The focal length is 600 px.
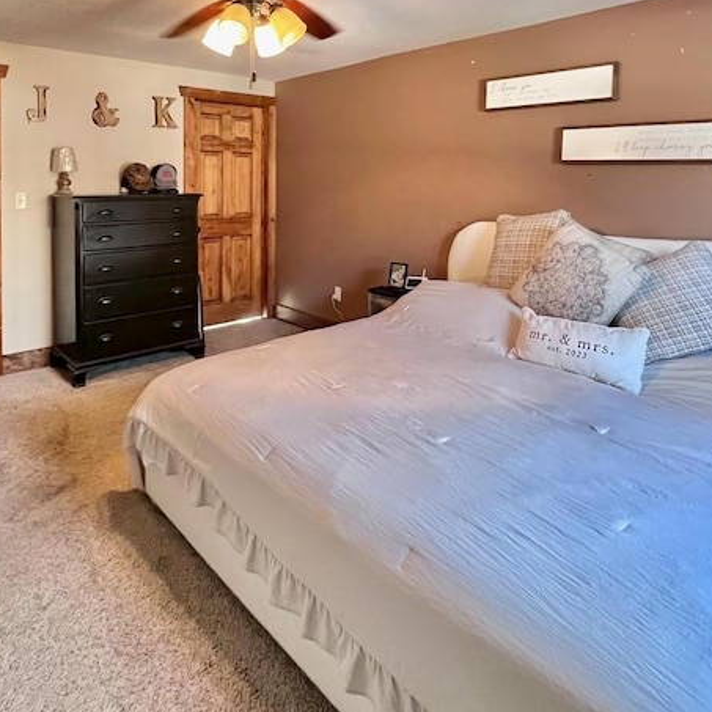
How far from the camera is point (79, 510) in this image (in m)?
2.46

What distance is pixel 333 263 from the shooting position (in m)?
4.83

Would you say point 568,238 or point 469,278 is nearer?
point 568,238

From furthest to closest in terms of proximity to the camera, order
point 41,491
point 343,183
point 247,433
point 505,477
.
point 343,183 > point 41,491 > point 247,433 > point 505,477

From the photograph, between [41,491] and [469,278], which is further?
[469,278]

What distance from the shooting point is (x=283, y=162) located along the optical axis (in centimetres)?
513

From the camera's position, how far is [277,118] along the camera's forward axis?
202 inches

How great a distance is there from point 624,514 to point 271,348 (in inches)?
59.7

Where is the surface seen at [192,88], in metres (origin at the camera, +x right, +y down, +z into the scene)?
(-1.30, -2.13, 4.53)

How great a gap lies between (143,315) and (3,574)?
231 cm

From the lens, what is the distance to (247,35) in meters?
2.18

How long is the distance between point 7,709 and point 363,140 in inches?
152

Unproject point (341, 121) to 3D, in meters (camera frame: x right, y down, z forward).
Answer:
(-0.11, -1.81, 4.51)

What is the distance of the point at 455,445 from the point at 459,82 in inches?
112

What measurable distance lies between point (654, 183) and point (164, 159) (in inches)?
134

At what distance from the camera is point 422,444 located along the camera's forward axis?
1.66 m

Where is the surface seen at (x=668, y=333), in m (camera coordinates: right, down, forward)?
(1.17, -0.09, 2.38)

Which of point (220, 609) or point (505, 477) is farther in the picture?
point (220, 609)

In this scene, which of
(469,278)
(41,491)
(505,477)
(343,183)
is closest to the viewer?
(505,477)

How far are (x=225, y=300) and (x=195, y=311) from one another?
0.88 m

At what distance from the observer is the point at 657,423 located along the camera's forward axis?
1.87 metres

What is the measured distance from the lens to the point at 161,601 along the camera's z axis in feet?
6.53

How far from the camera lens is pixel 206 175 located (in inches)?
191
